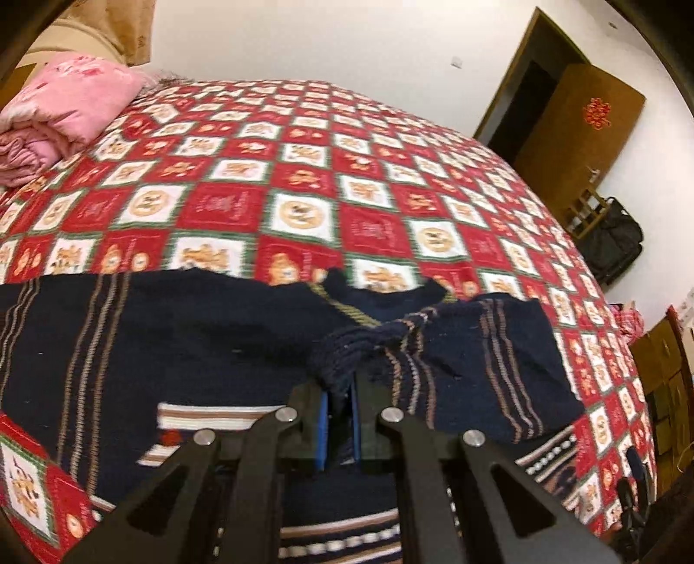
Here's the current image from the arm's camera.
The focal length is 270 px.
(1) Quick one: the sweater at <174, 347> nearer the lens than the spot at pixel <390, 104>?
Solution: Yes
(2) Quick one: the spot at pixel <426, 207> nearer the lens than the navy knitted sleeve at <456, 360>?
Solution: No
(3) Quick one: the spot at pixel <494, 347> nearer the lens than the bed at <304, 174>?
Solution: Yes
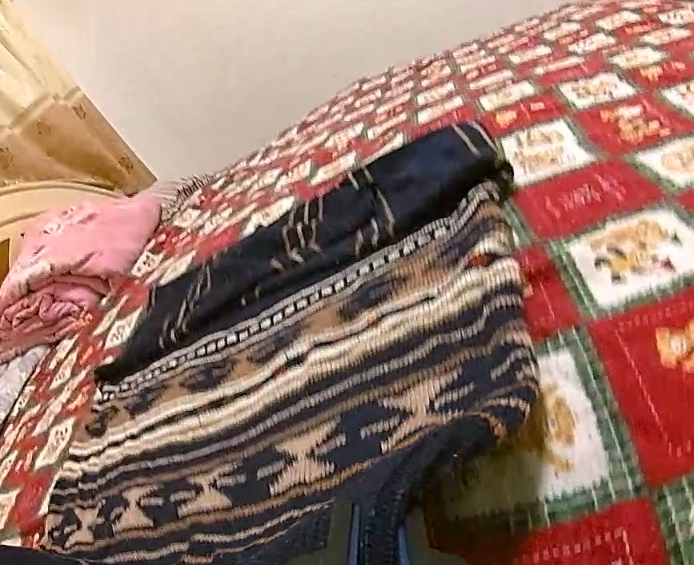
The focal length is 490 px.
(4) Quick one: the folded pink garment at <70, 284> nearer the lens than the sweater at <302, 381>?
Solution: No
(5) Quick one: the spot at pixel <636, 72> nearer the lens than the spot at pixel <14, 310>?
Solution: Yes
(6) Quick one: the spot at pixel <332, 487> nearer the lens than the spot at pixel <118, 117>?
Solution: Yes
